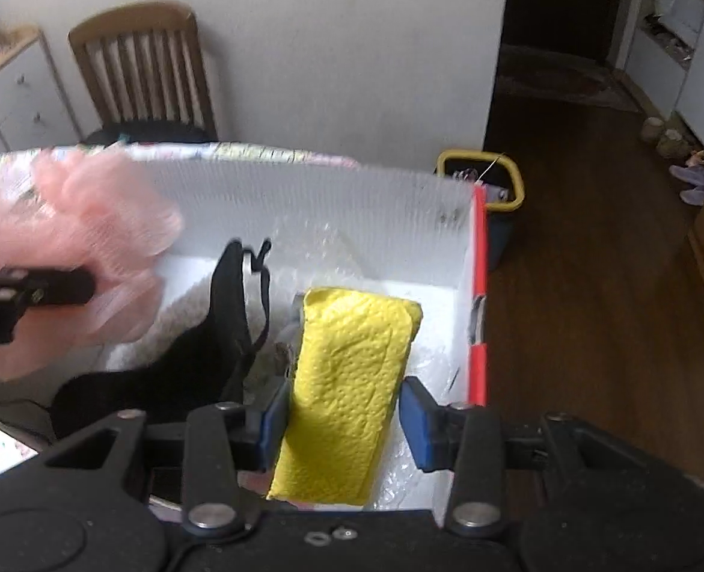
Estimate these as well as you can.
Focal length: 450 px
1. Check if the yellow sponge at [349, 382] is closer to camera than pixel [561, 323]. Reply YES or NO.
YES
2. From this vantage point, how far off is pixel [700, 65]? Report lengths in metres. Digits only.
1.401
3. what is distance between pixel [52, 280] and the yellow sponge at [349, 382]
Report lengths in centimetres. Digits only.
13.2
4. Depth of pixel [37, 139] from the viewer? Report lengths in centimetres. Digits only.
102.7
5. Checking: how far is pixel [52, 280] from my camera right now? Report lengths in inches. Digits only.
6.3
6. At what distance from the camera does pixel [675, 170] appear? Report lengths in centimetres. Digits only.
159.8
